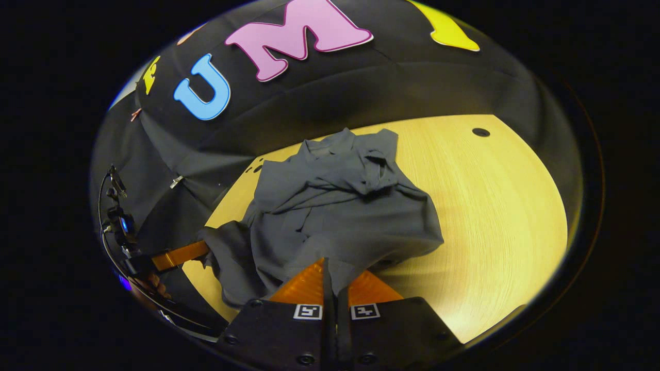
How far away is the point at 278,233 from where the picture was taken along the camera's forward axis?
12.40 inches

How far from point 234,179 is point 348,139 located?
770mm

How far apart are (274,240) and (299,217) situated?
2.97 inches

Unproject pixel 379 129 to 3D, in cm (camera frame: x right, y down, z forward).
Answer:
(16.5, -23.4, 51.0)

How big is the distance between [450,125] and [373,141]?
0.260 meters

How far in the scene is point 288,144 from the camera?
70.5 centimetres

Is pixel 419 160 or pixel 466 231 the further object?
pixel 419 160

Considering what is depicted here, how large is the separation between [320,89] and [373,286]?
52.7cm

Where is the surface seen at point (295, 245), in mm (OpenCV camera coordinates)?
(-64, 112, 273)

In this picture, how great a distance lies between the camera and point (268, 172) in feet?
1.361

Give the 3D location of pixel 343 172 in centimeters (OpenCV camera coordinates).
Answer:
(2.2, -3.6, 29.7)

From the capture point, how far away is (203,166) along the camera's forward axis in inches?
29.99

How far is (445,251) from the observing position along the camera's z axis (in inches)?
6.55

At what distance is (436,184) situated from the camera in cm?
25.6

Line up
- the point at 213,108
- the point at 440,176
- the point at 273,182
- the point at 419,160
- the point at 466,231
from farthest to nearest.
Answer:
1. the point at 213,108
2. the point at 273,182
3. the point at 419,160
4. the point at 440,176
5. the point at 466,231

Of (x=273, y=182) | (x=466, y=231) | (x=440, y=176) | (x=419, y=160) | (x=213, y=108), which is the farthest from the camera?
(x=213, y=108)

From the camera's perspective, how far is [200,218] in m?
0.921

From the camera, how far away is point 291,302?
0.072m

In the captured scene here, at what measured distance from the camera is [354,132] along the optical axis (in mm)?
562

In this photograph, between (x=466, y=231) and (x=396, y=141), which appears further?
(x=396, y=141)

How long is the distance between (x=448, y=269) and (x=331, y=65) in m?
0.545

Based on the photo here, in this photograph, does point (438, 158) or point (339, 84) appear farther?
point (339, 84)

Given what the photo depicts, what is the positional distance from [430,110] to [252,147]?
79.1 cm
